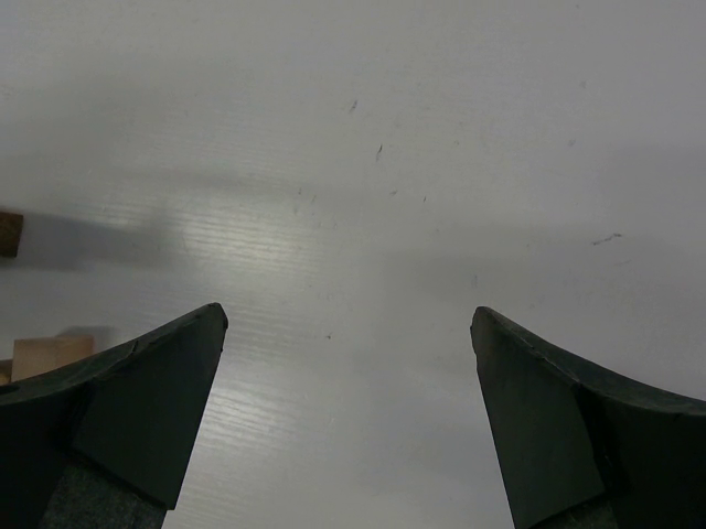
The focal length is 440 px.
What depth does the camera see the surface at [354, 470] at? The depth is 25.9 cm.
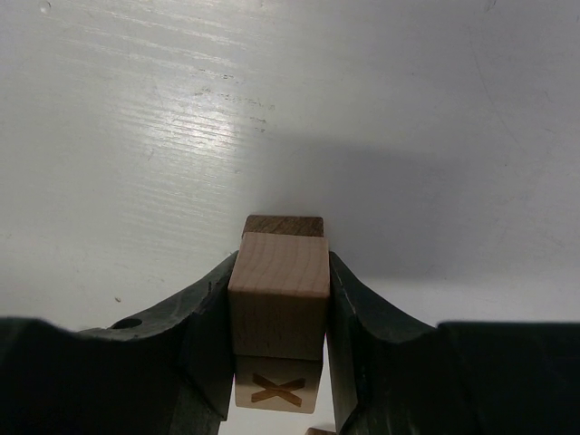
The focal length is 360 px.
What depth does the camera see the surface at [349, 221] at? The depth is 13.9 cm.
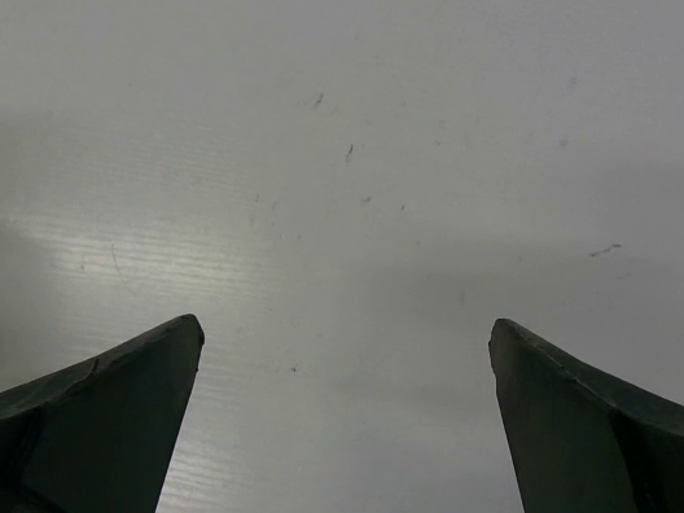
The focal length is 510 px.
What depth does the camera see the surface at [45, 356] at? The depth is 27.3 cm.
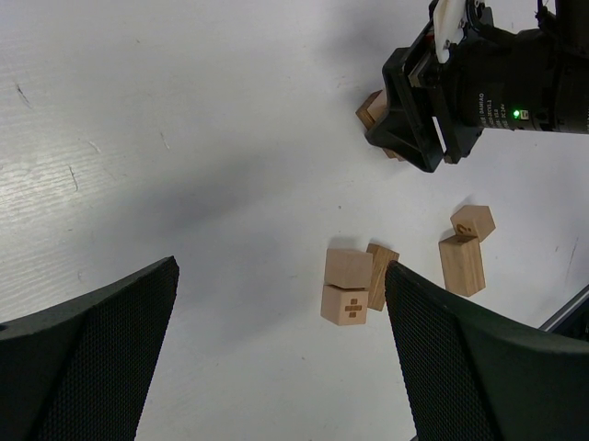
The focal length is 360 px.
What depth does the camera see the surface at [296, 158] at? The depth is 31.2 cm.
